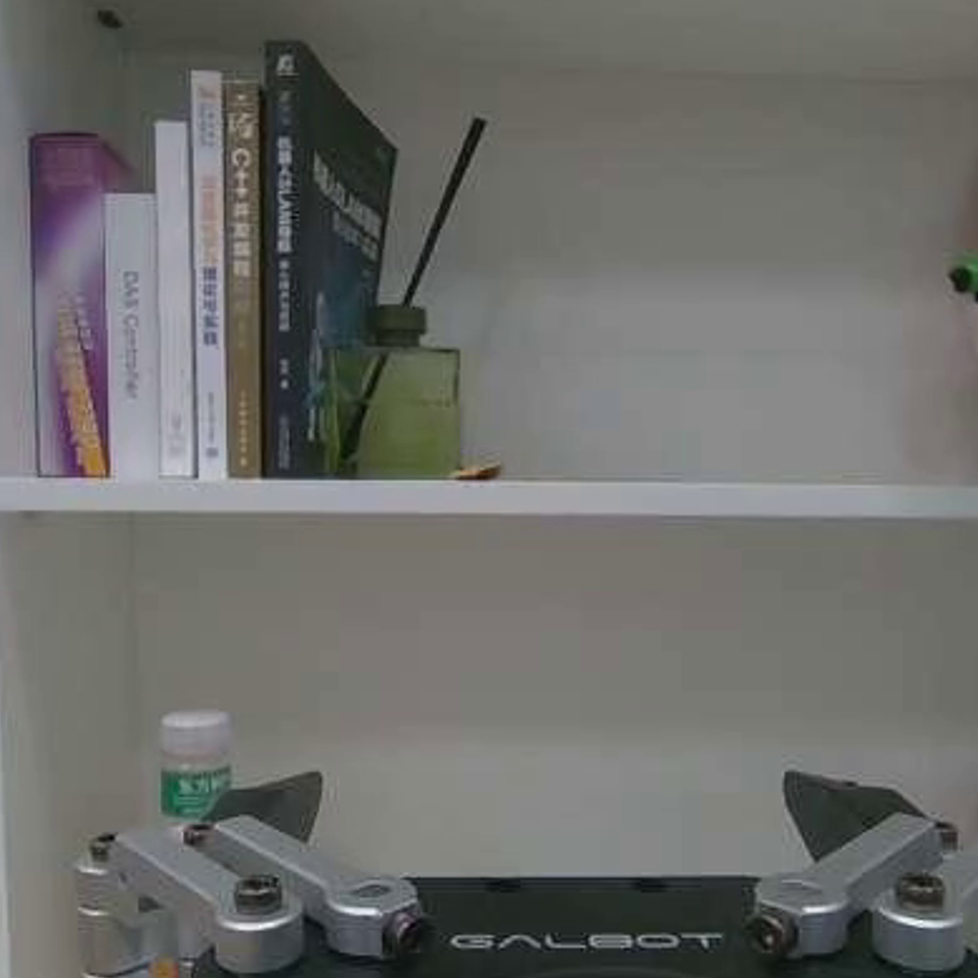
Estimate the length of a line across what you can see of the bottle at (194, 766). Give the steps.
Physical size ≈ 3.9 cm
Edge pixels: (162, 766), (230, 766)
Apparent size = 230 - 162 = 68 px
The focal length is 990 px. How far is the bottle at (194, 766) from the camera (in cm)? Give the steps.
Depth = focal length · physical size / apparent size = 990 · 3.9 / 68 = 56.8 cm
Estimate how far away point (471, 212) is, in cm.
77.1
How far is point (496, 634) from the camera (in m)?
0.802
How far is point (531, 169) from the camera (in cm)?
77.4
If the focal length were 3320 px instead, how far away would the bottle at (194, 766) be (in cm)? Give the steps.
Depth = focal length · physical size / apparent size = 3320 · 3.9 / 68 = 190.4 cm
